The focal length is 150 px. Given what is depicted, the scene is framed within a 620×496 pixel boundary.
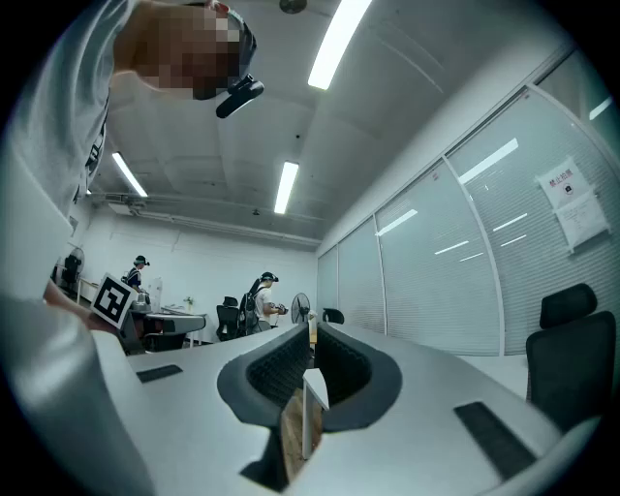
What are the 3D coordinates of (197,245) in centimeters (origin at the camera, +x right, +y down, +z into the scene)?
(-312.8, -6.1, 341.2)

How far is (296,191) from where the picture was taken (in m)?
3.62

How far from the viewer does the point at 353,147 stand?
2408 millimetres

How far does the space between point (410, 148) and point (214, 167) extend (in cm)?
397.0

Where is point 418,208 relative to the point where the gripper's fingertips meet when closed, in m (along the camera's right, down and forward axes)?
(1.155, -0.474, 1.241)

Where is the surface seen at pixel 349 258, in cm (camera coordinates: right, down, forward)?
(67.7, 18.7, 257.3)

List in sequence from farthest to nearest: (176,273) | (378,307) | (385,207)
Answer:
(176,273), (385,207), (378,307)

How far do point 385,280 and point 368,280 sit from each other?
316mm

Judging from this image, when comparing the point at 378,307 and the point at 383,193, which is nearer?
the point at 378,307

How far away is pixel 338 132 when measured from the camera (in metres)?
2.17

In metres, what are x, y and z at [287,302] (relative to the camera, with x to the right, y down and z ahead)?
(-0.629, 1.427, 3.634)

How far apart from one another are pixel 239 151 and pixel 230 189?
132.5 cm

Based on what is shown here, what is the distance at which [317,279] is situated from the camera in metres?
4.00

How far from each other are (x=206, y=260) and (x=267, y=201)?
7.730ft

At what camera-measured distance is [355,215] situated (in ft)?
8.48

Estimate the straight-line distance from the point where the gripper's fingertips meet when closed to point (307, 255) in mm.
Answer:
4140

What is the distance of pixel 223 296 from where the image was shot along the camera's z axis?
3.23m

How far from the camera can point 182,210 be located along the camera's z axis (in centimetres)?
359.5

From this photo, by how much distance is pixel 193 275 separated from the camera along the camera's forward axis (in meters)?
3.15

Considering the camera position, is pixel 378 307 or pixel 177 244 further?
pixel 177 244

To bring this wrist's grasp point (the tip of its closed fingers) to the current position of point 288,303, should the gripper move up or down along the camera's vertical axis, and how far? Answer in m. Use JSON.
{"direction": "down", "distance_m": 1.400}

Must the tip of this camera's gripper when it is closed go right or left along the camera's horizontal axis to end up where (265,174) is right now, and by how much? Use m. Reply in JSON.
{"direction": "left", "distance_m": 1.089}

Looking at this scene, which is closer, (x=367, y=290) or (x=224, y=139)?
(x=367, y=290)

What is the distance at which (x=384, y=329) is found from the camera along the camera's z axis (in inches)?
58.03

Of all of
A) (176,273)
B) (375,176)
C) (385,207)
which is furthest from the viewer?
(176,273)

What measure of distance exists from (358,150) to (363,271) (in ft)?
7.40

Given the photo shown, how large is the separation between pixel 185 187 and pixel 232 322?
404.2 centimetres
